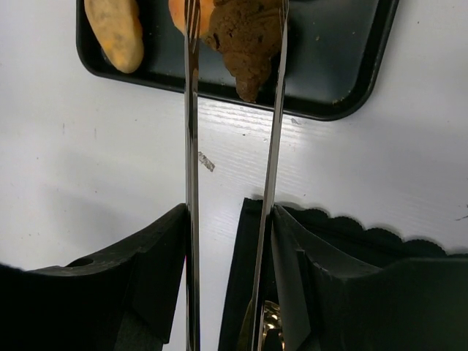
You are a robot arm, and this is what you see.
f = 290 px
Q: Would the tray seen at [338, 36] remain out ahead of the end effector after it moves 25 centimetres forward? Yes or no?
A: No
Q: How far is the tray seen at [338, 36] displaced sideways from the gripper fingers?
A: Right by 9.3 centimetres
